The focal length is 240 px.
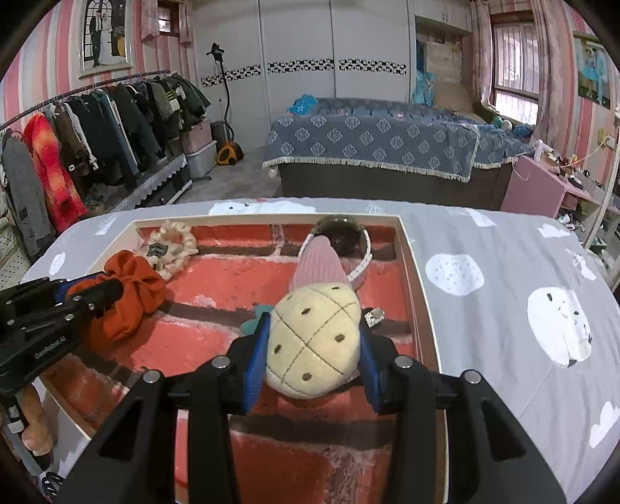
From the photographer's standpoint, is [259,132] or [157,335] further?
[259,132]

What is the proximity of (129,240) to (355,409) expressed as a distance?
12.51 inches

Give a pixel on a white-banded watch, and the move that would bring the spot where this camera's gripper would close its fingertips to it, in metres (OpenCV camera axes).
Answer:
[341,233], offset (0.025, -0.055, 0.072)

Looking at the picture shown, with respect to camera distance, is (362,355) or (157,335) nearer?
(362,355)

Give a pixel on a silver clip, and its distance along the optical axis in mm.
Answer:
(374, 316), 154 mm

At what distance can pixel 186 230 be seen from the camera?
227mm

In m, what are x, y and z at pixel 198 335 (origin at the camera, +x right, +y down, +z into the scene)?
(-0.088, 0.063, 0.165)

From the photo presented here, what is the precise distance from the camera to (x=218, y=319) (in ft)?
0.578

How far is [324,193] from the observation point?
146.0cm

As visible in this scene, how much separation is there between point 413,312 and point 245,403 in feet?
0.435

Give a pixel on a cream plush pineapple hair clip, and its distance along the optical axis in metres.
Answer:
(314, 345), 0.093 metres

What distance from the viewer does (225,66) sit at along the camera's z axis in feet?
7.750

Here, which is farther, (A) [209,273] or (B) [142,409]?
(A) [209,273]

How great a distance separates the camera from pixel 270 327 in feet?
0.359

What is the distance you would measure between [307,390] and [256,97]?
349.7 cm

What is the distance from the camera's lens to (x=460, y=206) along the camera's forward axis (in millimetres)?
1407

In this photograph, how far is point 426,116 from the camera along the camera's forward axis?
7.501 ft

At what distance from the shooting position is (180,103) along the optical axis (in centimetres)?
164.8

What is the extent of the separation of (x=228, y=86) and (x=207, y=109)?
1.504ft

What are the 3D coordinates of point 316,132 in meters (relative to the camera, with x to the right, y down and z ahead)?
(0.029, -0.679, 1.201)
